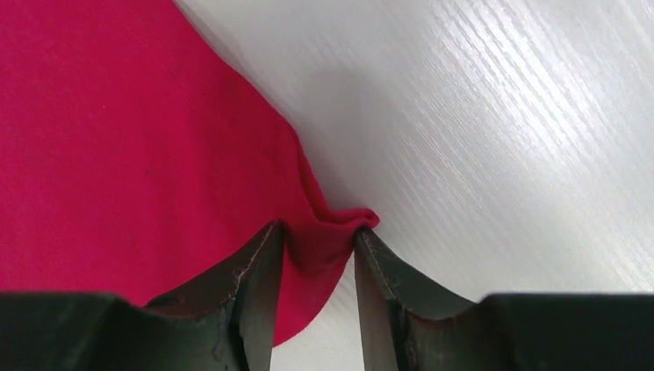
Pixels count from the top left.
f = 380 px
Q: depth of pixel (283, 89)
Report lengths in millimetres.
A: 136
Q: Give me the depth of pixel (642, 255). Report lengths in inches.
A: 5.3
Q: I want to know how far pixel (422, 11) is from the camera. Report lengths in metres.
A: 0.120
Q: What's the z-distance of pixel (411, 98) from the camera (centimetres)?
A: 12.9
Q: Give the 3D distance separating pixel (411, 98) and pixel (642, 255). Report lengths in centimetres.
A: 10.0
